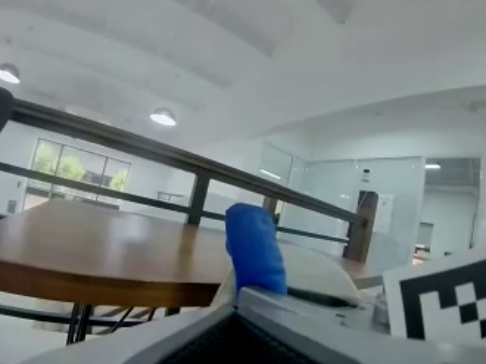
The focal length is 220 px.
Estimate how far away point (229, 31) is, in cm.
302.0
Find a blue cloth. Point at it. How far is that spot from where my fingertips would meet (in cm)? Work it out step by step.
Where the fingertips would meet: at (241, 300), depth ≈ 11.0 cm
Blue cloth: at (255, 254), depth ≈ 19.1 cm
Forward = object depth - fingertip depth = 19.1 - 11.0 = 8.1 cm
Right of the fingertips ≈ 1.8 cm
Down from the fingertips ≈ -0.4 cm
Straight-line distance = √(forward² + right² + down²) = √(8.1² + 1.8² + (-0.4)²) = 8.3 cm
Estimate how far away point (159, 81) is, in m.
4.62
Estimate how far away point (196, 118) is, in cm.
554.8
